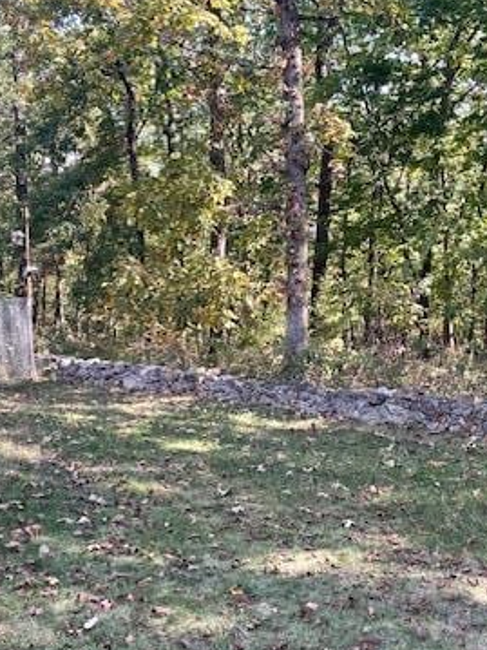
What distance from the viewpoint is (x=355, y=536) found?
5269 mm

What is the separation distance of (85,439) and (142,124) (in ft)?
37.2

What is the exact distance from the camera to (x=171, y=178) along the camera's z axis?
12948 mm

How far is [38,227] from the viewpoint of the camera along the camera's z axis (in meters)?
19.1

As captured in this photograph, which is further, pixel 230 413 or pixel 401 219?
pixel 401 219

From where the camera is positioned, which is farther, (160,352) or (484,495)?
(160,352)

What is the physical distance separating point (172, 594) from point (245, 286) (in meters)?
8.34

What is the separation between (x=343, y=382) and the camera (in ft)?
33.2

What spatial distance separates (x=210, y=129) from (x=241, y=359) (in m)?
4.66

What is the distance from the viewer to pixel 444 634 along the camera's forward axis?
3.91m

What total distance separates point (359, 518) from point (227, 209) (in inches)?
316

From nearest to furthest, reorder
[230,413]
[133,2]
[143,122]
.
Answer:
[230,413] → [133,2] → [143,122]

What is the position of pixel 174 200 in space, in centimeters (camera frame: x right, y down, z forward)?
(-110, -198, 1270)

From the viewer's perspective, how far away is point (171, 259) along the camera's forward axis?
43.6ft

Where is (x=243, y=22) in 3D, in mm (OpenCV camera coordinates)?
(-16, -5515, 14817)

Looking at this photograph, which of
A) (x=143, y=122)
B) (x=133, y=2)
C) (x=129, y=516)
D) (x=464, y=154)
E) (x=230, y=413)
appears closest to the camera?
(x=129, y=516)

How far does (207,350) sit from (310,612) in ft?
28.5

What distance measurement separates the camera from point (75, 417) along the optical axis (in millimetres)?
9065

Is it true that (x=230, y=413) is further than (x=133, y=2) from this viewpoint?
No

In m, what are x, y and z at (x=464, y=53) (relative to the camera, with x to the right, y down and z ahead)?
(3.57, -4.40, 13.37)

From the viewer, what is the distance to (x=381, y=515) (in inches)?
225

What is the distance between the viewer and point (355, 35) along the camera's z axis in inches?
576

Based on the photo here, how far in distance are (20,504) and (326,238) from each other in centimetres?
1082
